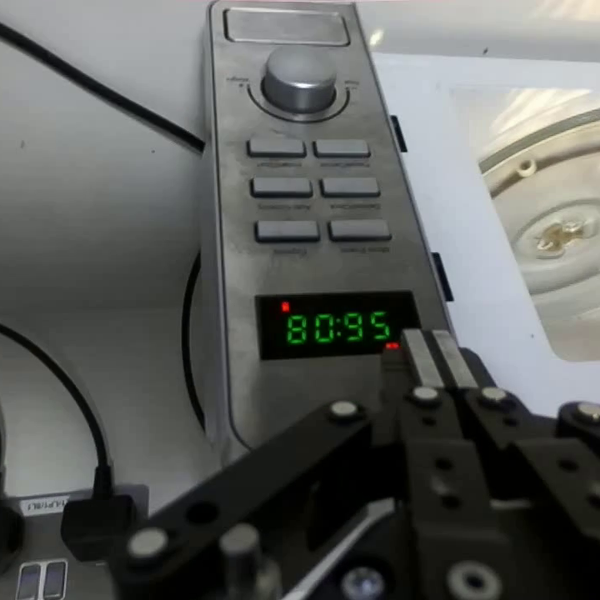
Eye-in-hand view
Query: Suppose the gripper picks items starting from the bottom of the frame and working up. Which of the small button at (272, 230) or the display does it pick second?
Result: the small button
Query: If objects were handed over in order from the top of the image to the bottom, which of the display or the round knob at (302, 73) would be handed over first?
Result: the round knob
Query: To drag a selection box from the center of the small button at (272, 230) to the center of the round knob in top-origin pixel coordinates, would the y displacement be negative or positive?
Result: negative
